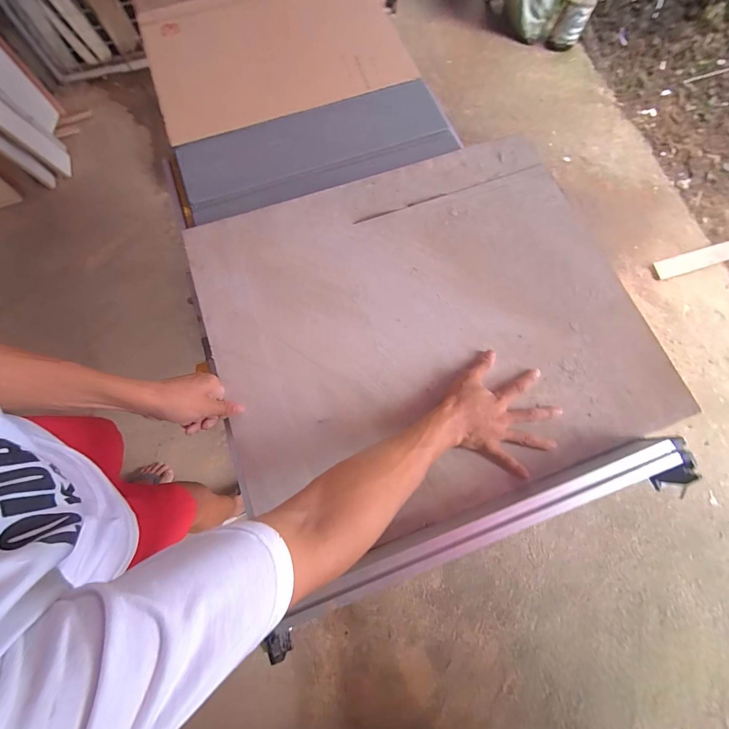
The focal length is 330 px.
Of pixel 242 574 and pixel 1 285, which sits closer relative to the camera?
pixel 242 574

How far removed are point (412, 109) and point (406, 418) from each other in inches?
25.75

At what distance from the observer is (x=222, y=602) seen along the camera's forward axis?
0.20 meters

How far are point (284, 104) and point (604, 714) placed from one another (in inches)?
89.65

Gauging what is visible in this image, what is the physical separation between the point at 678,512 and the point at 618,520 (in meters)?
0.28

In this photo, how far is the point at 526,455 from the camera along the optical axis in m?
0.51

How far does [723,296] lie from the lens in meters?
1.71

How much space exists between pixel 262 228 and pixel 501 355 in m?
0.48

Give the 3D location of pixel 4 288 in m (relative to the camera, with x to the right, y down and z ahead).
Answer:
(-1.711, -0.361, 1.569)

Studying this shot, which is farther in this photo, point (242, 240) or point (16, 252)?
point (16, 252)

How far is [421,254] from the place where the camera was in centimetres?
59.6

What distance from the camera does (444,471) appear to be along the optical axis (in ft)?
1.63

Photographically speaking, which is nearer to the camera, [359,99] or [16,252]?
[359,99]

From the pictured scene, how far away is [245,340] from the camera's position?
555 mm

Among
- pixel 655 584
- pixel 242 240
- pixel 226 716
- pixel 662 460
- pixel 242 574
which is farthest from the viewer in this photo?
pixel 655 584

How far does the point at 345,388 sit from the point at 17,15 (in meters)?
2.68

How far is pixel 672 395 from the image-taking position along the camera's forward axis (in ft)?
1.73

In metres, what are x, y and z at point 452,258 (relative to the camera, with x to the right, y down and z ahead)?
(0.159, -0.191, 0.597)

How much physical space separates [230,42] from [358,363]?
98.0 cm

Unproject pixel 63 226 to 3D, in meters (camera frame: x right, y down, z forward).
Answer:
(-1.525, -0.696, 1.670)

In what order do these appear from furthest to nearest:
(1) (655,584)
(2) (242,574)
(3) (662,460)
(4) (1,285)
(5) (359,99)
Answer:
1. (4) (1,285)
2. (1) (655,584)
3. (5) (359,99)
4. (3) (662,460)
5. (2) (242,574)

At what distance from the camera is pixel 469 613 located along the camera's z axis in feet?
3.99

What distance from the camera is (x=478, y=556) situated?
127.6 centimetres
